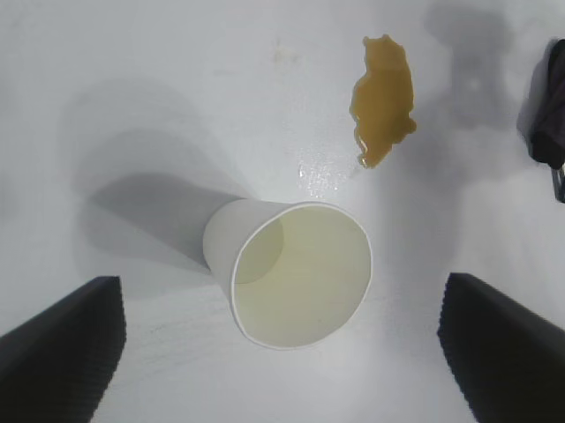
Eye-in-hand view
Point to the cup. Don't guess: give "absent" if it isn't shown.
Answer:
(291, 282)
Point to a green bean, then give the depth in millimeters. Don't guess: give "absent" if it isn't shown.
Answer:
absent
From this vantage point, how far off is the point at (211, 128) in millimeters? No need to be exact.
Answer:
around 247 millimeters
